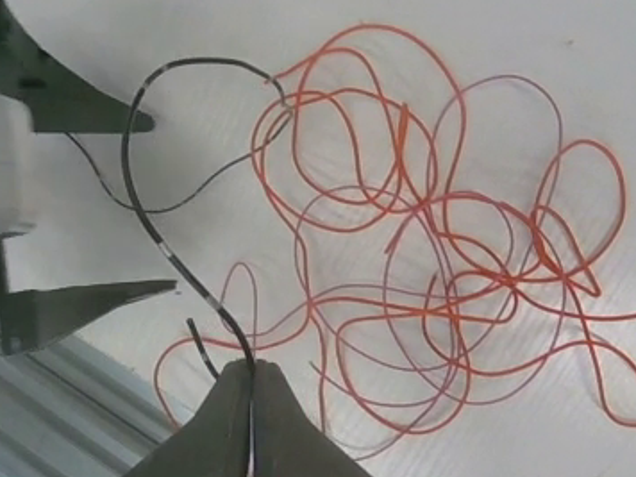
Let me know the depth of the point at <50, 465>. About 399 mm from the camera.
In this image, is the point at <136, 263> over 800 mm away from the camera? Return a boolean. false
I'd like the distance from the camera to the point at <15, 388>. 403 mm from the camera.
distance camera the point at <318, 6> 375 mm, roughly.
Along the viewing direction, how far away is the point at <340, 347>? It's roughly 373 mm from the lens.
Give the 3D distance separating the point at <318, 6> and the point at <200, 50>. ~67 mm
